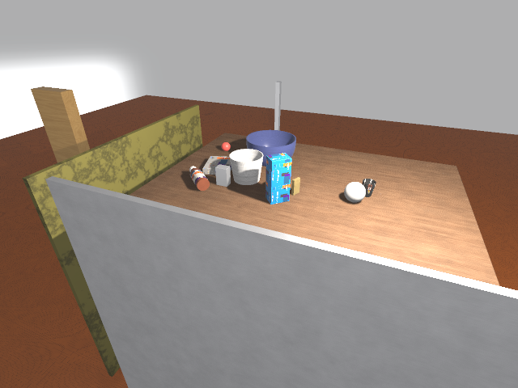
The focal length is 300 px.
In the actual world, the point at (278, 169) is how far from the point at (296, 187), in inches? roughly 5.7 inches
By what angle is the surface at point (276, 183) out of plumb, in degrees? roughly 0°
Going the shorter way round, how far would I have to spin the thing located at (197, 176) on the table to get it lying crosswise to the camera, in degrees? roughly 64°
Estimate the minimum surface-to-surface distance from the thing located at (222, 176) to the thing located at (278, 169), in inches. roughly 6.6 inches
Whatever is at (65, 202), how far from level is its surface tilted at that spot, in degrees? roughly 90°
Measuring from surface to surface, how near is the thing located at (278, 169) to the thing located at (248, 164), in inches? roughly 3.8 inches
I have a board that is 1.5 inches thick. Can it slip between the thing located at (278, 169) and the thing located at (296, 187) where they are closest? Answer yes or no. no
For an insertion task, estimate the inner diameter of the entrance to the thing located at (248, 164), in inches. roughly 4.9 inches
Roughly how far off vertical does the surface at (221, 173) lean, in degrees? roughly 1°
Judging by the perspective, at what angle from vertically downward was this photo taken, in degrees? roughly 60°
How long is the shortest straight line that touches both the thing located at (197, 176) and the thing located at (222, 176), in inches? roughly 1.3 inches
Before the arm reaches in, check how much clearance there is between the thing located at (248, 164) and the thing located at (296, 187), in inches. roughly 5.8 inches
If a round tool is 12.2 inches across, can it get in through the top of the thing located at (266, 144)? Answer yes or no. no
